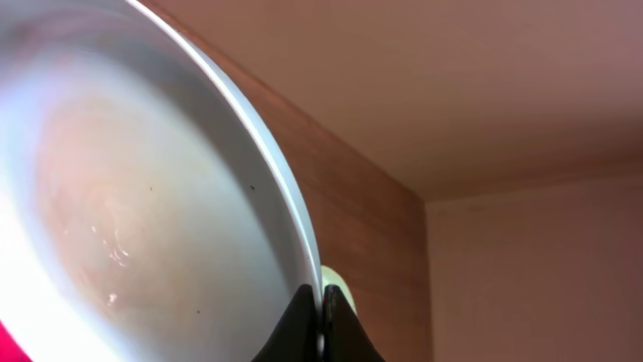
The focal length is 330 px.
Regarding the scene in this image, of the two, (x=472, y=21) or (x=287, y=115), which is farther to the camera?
(x=287, y=115)

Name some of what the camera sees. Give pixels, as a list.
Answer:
- round pale-blue plate [131,201]

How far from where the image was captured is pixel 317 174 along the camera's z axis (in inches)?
20.16

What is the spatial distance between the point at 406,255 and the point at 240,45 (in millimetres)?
545

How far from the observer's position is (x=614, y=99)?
44.1 centimetres

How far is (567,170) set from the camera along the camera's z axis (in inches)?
25.52

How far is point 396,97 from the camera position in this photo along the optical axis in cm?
46.0

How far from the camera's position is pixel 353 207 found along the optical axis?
22.70 inches

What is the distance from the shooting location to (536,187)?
72.7 cm

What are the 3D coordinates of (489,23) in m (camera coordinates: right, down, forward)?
(0.177, -0.161, 0.333)

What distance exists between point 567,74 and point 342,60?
28.1cm

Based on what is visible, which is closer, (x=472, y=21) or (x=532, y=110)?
(x=472, y=21)

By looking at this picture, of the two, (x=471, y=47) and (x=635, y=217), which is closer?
(x=471, y=47)

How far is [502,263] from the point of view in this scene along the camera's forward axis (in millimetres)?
722

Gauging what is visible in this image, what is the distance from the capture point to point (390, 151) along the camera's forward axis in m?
0.616

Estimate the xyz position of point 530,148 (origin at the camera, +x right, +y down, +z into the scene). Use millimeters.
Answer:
(378, -56, 575)

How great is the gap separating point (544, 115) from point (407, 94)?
217mm

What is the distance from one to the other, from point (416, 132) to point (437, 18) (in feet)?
0.776
